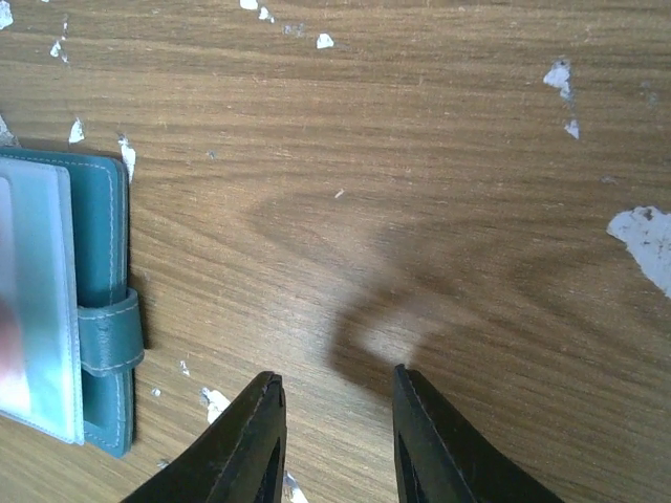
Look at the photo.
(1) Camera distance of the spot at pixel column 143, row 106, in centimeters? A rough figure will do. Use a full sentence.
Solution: In camera coordinates, the spot at pixel column 143, row 106 has a depth of 12 cm.
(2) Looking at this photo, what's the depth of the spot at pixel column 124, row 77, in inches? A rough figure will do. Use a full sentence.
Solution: The spot at pixel column 124, row 77 has a depth from the camera of 5 in.
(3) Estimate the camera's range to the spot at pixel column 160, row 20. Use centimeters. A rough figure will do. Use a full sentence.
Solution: Relative to the camera, the spot at pixel column 160, row 20 sits at a depth of 11 cm.
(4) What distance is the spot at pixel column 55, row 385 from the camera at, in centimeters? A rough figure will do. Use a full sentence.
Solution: The z-distance from the camera to the spot at pixel column 55, row 385 is 14 cm.
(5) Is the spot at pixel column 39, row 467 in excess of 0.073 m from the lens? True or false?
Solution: True
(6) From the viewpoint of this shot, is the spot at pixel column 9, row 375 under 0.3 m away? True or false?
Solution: True
